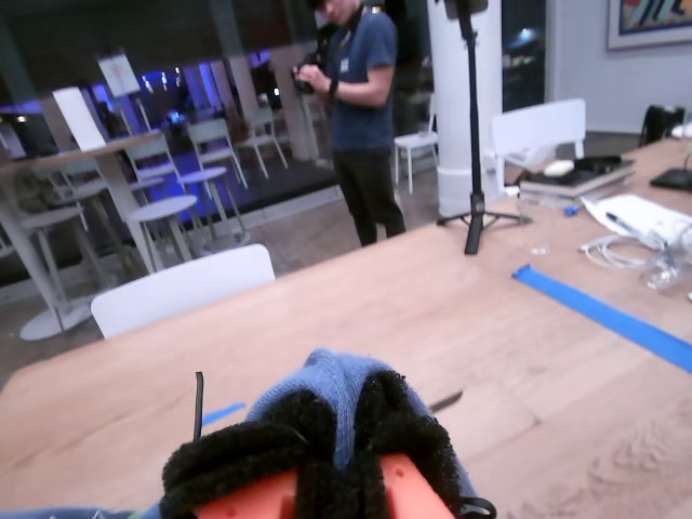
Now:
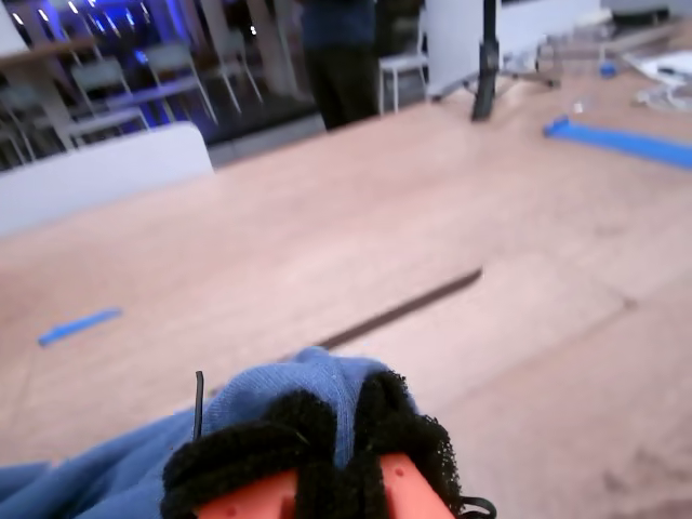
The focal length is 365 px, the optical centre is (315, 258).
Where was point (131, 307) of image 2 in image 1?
[247, 400]
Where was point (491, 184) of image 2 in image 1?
[473, 320]
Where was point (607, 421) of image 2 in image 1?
[511, 487]
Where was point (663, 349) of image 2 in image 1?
[546, 451]
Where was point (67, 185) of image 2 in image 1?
[173, 292]
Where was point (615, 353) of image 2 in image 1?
[523, 451]
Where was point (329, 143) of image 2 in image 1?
[359, 258]
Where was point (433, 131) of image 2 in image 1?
[436, 258]
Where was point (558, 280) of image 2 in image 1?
[502, 403]
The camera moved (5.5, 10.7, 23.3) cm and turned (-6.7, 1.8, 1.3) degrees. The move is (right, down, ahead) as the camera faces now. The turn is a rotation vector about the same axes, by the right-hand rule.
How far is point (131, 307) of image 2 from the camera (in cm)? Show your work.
Match in image 1: (247, 400)
Lens distortion: small
With the camera's turn undone = (247, 400) rotated by (6.7, -1.8, -1.3) degrees = (241, 355)
Disparity in x = 241 - 131 = 110 px
Pixels from centre = 241 - 315 = -74 px
Depth = (focal length · move right - pixels from centre · move ahead) / disparity = (365 · 5.5 - (-74) · 23.3) / 110 = (2007.5 - (-1724.2)) / 110 = 3731.7 / 110 = 33.9 cm
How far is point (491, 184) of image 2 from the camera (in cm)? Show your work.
Match in image 1: (473, 320)
Lens distortion: small
With the camera's turn undone = (473, 320) rotated by (6.7, -1.8, -1.3) degrees = (459, 273)
Disparity in y = 273 - 184 = 89 px
Pixels from centre = 273 - 258 = 15 px
Depth = (focal length · move down - pixels from centre · move ahead) / disparity = (365 · 10.7 - 15 · 23.3) / 89 = (3905.5 - 349.5) / 89 = 3556 / 89 = 40.0 cm
